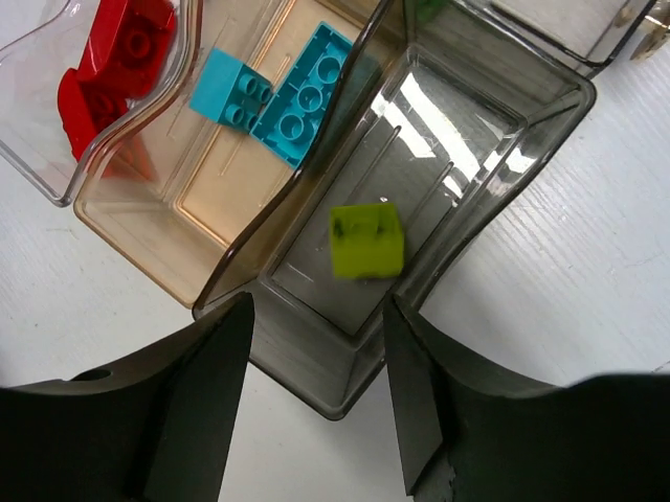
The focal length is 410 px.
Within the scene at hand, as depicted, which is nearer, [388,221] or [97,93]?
[388,221]

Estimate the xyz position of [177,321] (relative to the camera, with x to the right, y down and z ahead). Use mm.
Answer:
(-102, 41, 263)

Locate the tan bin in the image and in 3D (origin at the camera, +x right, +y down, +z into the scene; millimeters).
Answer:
(199, 220), at (-83, -23, 249)

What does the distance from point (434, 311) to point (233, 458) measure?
16.4cm

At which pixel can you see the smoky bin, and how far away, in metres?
(544, 136), 0.151 metres

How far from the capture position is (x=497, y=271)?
20.9 cm

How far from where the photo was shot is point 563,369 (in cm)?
20.7

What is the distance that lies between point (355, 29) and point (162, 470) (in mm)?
213

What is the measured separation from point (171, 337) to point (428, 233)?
14.8 cm

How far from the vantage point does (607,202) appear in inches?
7.58

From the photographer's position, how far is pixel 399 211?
216mm

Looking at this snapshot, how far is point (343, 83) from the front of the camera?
15.4 centimetres

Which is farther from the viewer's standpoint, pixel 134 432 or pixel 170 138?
pixel 170 138

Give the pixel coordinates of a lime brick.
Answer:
(366, 241)

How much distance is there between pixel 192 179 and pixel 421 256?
143 millimetres

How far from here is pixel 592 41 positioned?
18.5cm

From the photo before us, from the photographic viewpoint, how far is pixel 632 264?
0.633 ft

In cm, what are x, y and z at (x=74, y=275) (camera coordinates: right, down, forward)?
(-18.0, 1.3, 28.1)

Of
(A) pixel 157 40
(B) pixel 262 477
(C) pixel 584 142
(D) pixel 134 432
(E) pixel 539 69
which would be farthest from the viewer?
(B) pixel 262 477

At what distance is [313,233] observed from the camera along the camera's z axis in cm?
22.9
